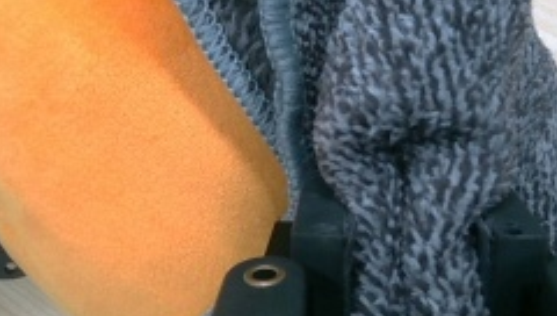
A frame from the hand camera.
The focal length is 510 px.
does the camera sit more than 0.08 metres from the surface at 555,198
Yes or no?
Yes.

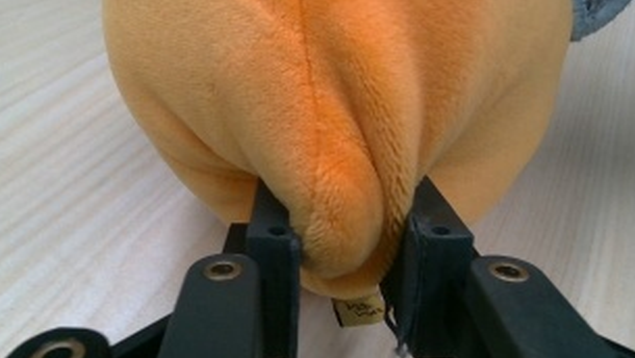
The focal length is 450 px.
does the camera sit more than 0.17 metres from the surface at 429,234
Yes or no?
No.

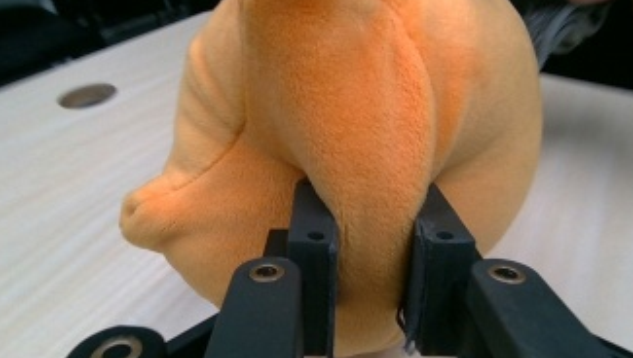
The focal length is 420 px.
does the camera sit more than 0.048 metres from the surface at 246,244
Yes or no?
Yes.

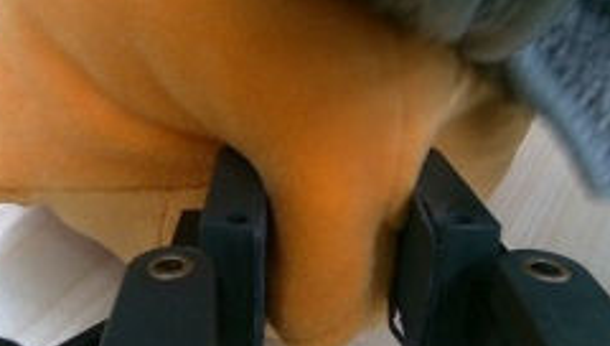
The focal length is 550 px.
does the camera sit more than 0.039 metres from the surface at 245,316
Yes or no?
Yes.

